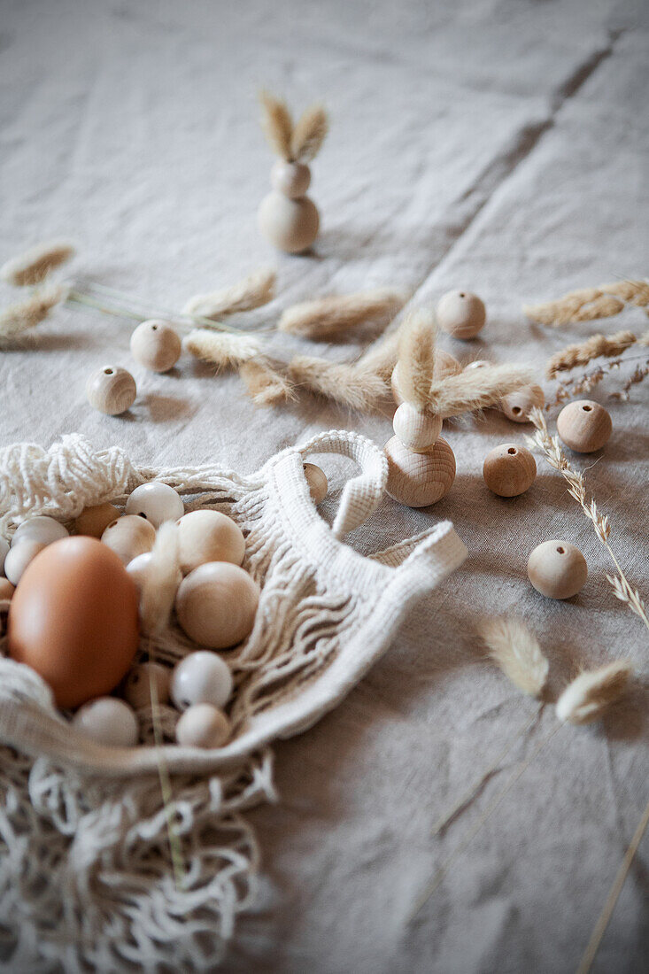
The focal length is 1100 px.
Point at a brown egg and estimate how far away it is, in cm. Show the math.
Pixel: (76, 620)
Edge pixels: (74, 537), (76, 705)
Apparent span = √((76 − 74)² + (705 − 537)²) = 168 px
Physical span ≈ 5.5 cm
Depth = focal length × physical span ÷ apparent span = 1100 × 5.5 ÷ 168 = 36.0 cm
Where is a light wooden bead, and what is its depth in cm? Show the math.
Pixel: (217, 605)
Edge pixels: (211, 646), (224, 561)
Apparent span = √((224 − 211)² + (646 − 561)²) = 86 px
Physical span ≈ 3.0 cm
Depth = focal length × physical span ÷ apparent span = 1100 × 3.0 ÷ 86 = 38.4 cm
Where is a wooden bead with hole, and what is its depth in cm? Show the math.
Pixel: (419, 473)
Edge pixels: (388, 473), (454, 473)
Apparent span = 454 − 388 = 66 px
Physical span ≈ 2.7 cm
Depth = focal length × physical span ÷ apparent span = 1100 × 2.7 ÷ 66 = 45.0 cm
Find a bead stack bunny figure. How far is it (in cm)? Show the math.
Pixel: (290, 175)
Edge pixels: (284, 104), (289, 251)
Apparent span = √((289 − 284)² + (251 − 104)²) = 147 px
Physical span ≈ 7.5 cm
Depth = focal length × physical span ÷ apparent span = 1100 × 7.5 ÷ 147 = 56.1 cm
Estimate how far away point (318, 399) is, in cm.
52.1
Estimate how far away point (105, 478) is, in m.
0.420
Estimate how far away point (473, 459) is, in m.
0.492
